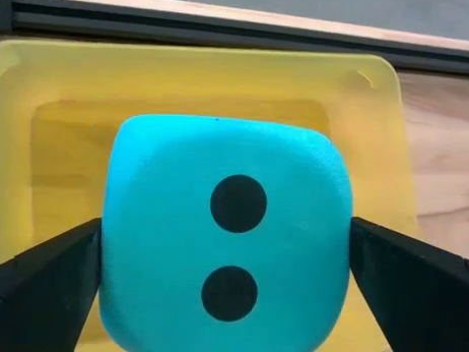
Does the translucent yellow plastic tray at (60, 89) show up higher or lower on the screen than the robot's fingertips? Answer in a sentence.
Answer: In the picture, the translucent yellow plastic tray at (60, 89) appears higher than the robot's fingertips.
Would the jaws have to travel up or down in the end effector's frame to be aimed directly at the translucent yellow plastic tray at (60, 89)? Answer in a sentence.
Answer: In the tool frame, pointing straight at the translucent yellow plastic tray at (60, 89) requires the gripper to move up.
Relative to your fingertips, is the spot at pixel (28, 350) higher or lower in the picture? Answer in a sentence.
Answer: In the picture, the spot at pixel (28, 350) appears lower than the fingertips.
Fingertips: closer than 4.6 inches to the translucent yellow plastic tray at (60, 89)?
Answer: no
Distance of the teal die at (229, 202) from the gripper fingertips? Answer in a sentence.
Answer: From the fingertips, the distance to the teal die at (229, 202) comes to 0.6 inches.
